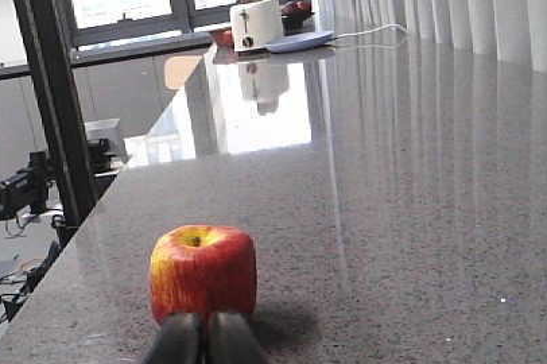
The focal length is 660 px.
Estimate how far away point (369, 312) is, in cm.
41.5
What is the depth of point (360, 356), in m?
0.368
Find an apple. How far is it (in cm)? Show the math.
Position in the image: (201, 263)
Edge pixels: (150, 274), (255, 274)
Apparent size = 255 - 150 = 105 px
Real size ≈ 6.3 cm
Distance from the camera = focal length × real size / apparent size = 660 × 6.3 / 105 = 39.6 cm
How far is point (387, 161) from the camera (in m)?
0.742
